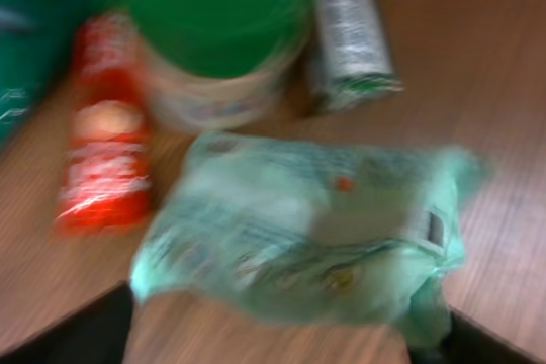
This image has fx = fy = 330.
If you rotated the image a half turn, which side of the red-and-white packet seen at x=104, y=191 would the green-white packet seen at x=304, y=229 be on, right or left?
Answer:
left
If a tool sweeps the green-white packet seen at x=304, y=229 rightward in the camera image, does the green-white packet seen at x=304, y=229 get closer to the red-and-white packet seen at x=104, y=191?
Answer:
no
